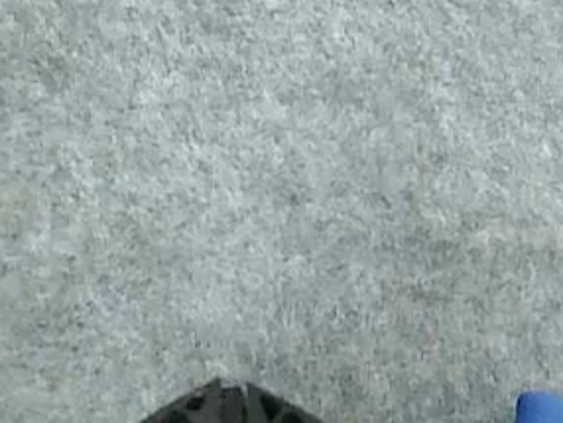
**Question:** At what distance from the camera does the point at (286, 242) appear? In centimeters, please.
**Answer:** Approx. 19.8 centimeters

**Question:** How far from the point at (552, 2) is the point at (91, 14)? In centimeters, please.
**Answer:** Approx. 12.9 centimeters

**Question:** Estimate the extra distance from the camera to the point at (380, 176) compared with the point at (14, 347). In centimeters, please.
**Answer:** Approx. 4.4 centimeters

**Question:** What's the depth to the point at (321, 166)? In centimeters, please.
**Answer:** Approx. 21.0 centimeters

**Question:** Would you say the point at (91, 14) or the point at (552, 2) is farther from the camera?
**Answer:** The point at (552, 2)

